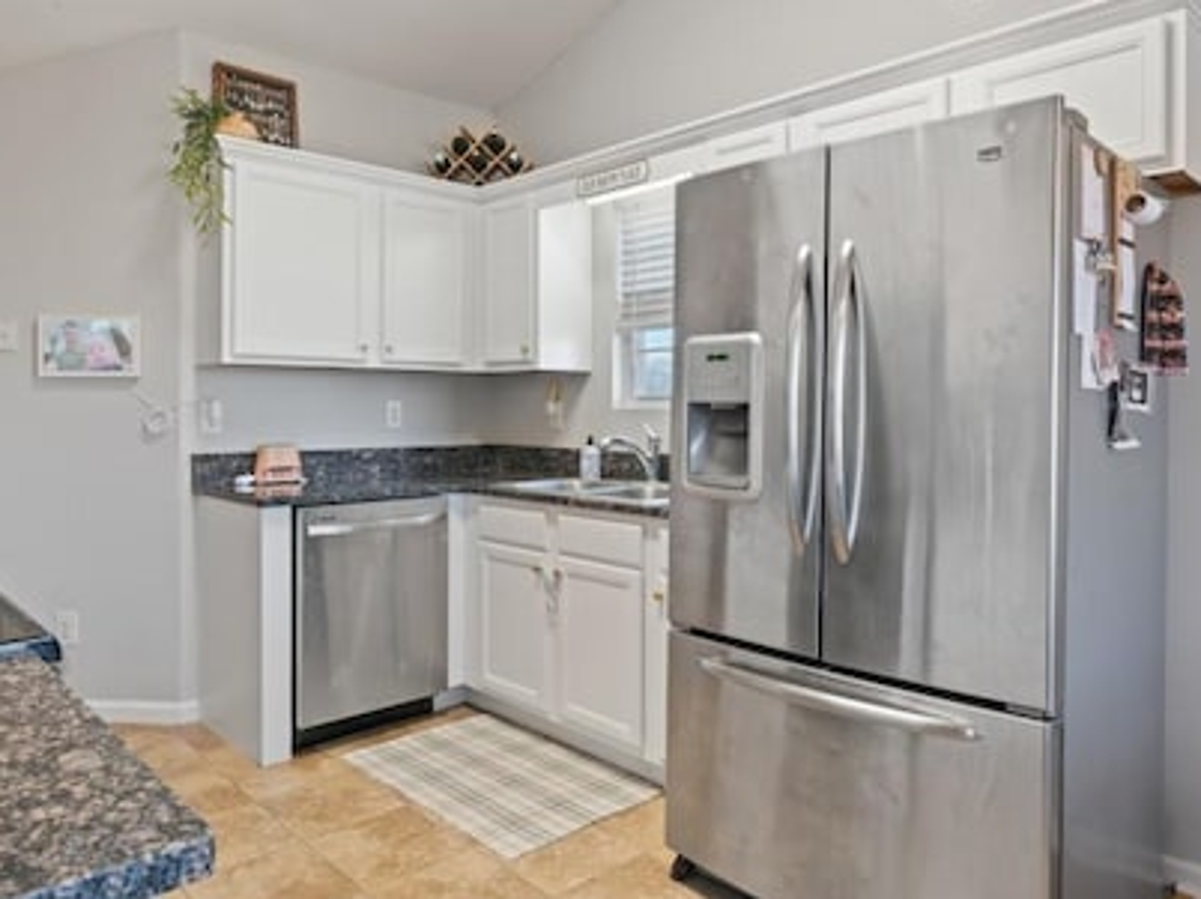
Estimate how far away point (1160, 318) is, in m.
2.201
